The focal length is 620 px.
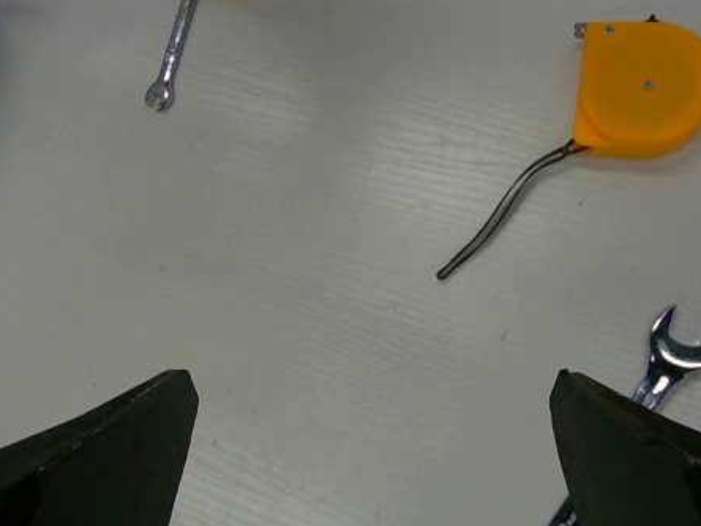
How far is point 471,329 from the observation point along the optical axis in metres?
0.282

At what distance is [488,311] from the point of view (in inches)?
11.07

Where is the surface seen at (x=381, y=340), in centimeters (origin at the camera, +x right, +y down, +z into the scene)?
(1.5, 3.7, 29.3)

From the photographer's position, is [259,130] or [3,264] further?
[3,264]

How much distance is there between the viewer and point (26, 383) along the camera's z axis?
35.0cm

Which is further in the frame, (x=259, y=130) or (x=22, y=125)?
(x=22, y=125)

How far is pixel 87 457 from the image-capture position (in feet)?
0.312

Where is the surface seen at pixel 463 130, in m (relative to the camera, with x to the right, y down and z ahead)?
(0.054, -0.063, 0.300)

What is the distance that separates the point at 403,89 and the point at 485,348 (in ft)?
0.439

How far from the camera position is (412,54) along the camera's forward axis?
314 millimetres

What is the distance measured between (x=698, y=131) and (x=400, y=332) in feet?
0.519

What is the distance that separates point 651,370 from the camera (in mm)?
255

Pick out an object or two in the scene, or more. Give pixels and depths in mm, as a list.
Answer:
- larger silver open-ended wrench [678,351]: 253 mm

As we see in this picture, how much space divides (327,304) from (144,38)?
0.193m

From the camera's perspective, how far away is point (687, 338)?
0.254 meters

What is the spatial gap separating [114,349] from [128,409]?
0.789ft

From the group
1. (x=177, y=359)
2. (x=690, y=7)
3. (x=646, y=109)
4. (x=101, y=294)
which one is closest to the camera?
(x=646, y=109)

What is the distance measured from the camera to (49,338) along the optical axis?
0.350 meters
